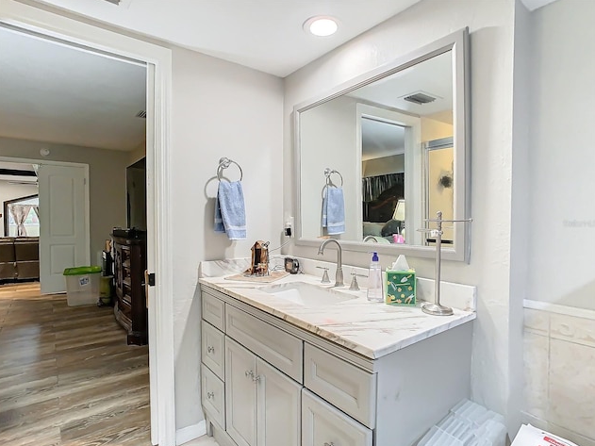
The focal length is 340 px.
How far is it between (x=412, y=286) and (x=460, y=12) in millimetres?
1151

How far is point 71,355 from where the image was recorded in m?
3.10

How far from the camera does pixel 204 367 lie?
6.46 feet

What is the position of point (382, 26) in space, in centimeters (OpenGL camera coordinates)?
(42, 97, -167)

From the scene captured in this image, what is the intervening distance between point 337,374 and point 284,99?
1.87m

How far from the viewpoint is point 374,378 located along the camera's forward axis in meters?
0.99

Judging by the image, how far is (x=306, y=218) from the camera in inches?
86.1

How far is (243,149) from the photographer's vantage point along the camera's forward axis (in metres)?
2.18

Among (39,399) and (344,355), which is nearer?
(344,355)

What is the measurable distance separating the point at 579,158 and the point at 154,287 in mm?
2052

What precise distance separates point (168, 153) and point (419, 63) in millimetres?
1363

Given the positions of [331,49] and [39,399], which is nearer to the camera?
[331,49]

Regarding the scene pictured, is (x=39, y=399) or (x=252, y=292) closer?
(x=252, y=292)

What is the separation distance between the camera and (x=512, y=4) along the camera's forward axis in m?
1.24

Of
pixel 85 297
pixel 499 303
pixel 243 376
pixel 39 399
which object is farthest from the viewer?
pixel 85 297

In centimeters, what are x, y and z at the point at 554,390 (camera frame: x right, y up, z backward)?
(98, -64, -128)

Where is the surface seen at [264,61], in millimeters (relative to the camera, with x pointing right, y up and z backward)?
(-207, 1008, -2099)

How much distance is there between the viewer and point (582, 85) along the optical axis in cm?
123

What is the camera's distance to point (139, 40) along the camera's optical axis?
5.84ft

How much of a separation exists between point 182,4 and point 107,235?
5117 mm

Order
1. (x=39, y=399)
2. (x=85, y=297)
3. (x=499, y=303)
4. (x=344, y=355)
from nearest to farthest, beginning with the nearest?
(x=344, y=355), (x=499, y=303), (x=39, y=399), (x=85, y=297)

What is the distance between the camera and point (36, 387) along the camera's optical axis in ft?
8.33

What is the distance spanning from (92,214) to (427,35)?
226 inches
